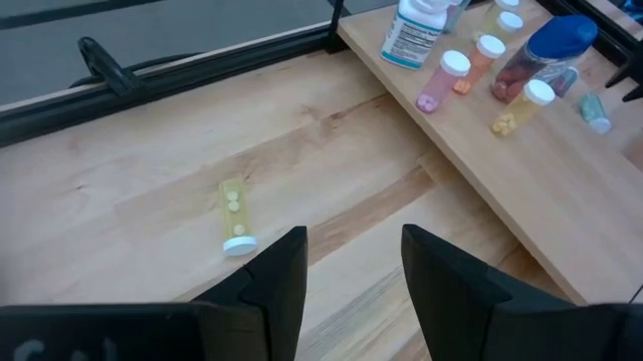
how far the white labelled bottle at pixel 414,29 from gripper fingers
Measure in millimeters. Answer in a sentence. The straight-line distance between the gripper tips and the white labelled bottle at pixel 414,29 is 287 mm.
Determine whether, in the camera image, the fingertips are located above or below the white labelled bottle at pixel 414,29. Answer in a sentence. In the camera image, the fingertips are below the white labelled bottle at pixel 414,29.
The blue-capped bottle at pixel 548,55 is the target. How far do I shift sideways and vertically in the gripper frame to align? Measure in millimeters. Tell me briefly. Move 205 mm right and 66 mm up.
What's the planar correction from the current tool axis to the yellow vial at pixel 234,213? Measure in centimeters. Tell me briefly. Go 9.1 cm left and 6.8 cm down.
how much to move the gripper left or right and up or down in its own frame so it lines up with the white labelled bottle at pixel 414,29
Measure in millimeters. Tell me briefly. It's 79 mm right and 90 mm up.
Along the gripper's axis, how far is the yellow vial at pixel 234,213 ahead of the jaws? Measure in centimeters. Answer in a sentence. Along the tool axis, the yellow vial at pixel 234,213 sits beyond the tool tip by 16.7 cm.
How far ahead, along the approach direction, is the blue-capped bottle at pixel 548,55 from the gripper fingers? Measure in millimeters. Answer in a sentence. The remaining forward travel before the fingers are even with the blue-capped bottle at pixel 548,55 is 239 mm.
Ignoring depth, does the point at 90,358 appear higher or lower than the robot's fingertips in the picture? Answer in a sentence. In the picture, the point at 90,358 appears lower than the robot's fingertips.
